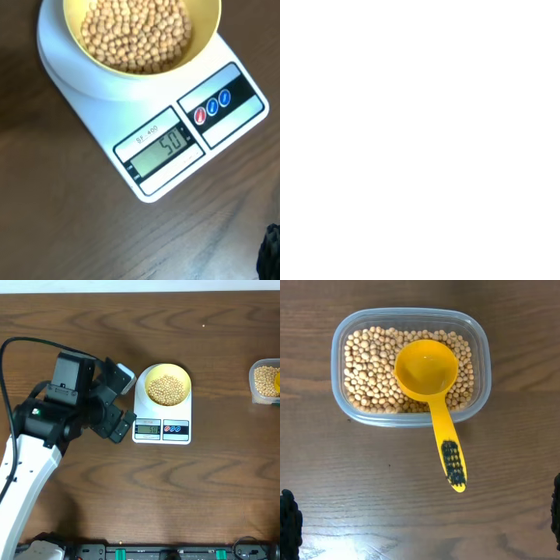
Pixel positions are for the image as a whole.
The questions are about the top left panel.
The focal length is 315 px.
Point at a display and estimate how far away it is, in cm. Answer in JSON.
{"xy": [160, 145], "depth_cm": 28.3}
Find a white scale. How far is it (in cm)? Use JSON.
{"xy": [225, 122], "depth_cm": 28.9}
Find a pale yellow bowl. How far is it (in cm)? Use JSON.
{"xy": [141, 19], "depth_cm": 27.0}
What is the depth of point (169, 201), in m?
0.295
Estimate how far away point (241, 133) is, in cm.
29.0
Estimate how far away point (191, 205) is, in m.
0.295
